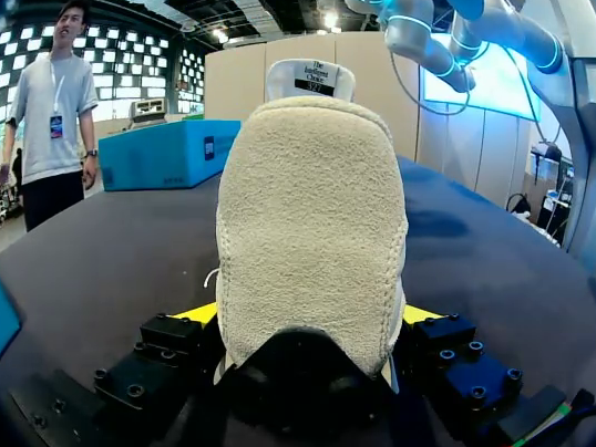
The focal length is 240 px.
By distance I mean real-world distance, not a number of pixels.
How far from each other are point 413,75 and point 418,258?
222.7 cm

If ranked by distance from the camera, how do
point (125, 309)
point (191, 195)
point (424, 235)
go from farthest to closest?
point (191, 195) → point (424, 235) → point (125, 309)

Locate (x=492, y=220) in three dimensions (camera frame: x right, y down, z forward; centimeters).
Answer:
(31.9, -0.1, 28.8)

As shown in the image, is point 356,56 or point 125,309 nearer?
point 125,309

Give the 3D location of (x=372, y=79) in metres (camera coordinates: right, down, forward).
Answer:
(0.692, -1.358, 1.819)

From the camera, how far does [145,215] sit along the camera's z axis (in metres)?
0.315

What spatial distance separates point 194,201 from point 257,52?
2.540 meters

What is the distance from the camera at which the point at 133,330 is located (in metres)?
0.121

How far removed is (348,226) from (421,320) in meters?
0.061

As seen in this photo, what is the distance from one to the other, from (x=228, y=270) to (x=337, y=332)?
0.137ft

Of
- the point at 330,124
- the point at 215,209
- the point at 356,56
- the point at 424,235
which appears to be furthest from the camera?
the point at 356,56

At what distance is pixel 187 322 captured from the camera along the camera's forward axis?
0.083 metres

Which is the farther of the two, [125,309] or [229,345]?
[125,309]

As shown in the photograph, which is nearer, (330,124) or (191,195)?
(330,124)

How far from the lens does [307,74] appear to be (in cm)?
16.9

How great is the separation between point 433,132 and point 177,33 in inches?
275.59

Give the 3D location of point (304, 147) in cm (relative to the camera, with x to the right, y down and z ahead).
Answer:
(0.2, -2.3, 7.0)

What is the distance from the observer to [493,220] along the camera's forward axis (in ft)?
0.945

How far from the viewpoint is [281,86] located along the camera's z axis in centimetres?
17.7

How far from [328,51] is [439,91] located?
1.140 m

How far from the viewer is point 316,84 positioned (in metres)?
0.171

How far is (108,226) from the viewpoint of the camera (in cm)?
27.5

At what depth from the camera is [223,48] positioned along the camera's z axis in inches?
206.64
